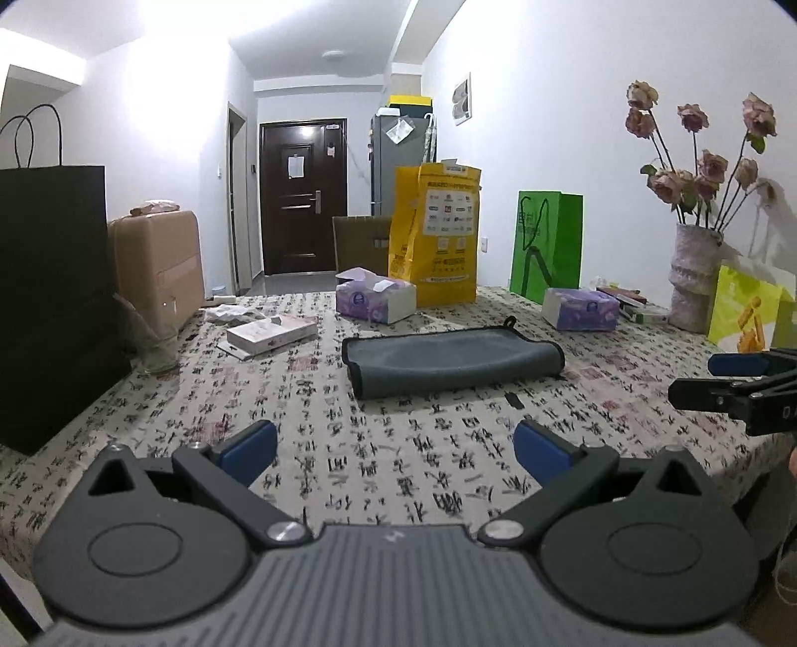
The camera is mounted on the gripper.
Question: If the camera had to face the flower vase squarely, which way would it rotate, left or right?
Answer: Right

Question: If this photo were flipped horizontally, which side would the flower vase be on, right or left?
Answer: Left

